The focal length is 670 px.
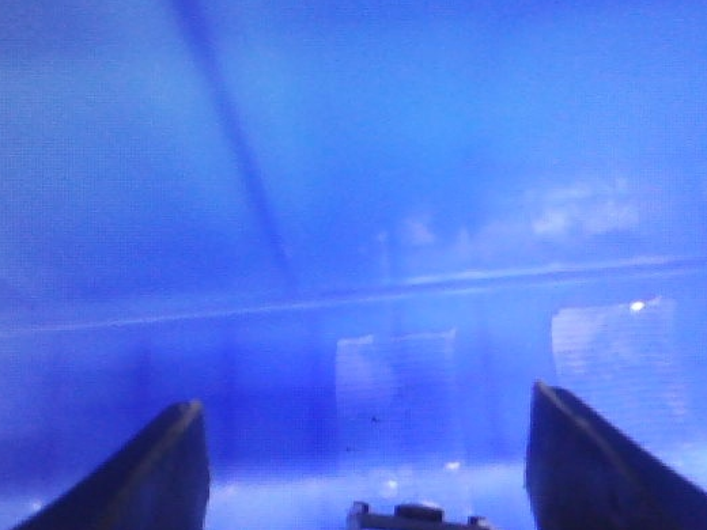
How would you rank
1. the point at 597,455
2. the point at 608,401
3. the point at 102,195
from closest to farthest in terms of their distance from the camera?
the point at 597,455 < the point at 102,195 < the point at 608,401

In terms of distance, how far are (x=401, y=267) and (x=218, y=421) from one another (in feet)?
0.198

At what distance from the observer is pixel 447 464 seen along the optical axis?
164mm

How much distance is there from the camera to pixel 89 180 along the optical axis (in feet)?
0.399

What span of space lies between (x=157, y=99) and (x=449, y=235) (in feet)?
0.241

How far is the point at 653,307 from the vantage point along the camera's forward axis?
0.177 metres

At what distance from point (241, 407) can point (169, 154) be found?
7.7 centimetres

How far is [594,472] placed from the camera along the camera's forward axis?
0.289 feet

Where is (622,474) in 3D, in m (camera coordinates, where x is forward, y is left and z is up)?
(0.084, -0.033, -0.026)

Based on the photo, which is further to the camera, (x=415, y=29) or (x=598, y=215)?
(x=598, y=215)

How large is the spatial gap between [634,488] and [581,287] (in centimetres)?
10.5

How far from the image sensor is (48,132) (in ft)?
0.358

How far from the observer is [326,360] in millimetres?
174

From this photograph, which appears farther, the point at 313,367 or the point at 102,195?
the point at 313,367

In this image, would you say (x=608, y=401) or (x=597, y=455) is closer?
(x=597, y=455)

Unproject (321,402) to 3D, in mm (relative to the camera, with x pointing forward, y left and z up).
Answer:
(170, 8, -35)

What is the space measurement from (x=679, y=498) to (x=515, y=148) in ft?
0.217

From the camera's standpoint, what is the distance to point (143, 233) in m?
0.141

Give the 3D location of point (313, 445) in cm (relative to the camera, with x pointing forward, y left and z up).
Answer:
(16.6, 1.0, -4.5)

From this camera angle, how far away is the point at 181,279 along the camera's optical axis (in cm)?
16.2

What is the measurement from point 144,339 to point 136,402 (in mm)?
17

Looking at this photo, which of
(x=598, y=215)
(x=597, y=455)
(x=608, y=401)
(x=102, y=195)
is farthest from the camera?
(x=608, y=401)

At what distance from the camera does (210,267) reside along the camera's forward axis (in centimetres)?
15.7
